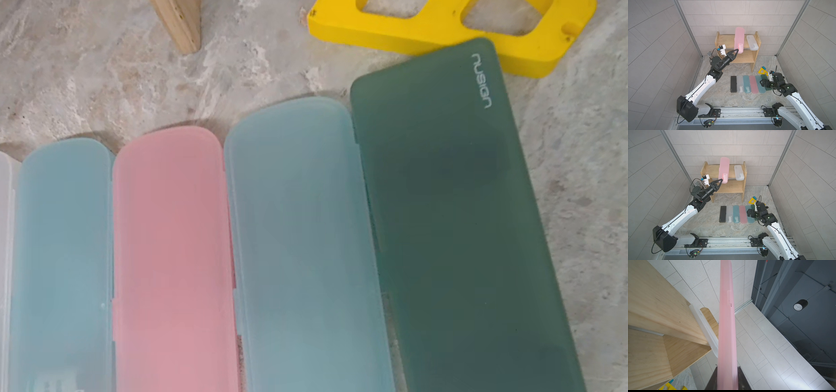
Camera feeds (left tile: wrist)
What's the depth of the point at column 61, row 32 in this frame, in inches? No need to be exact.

13

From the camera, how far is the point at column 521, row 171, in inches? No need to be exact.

10

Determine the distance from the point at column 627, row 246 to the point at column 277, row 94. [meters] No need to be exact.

0.19

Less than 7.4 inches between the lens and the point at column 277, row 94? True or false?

False.

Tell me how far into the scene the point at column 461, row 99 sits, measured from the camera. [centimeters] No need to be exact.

26

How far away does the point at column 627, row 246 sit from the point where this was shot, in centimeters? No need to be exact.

26

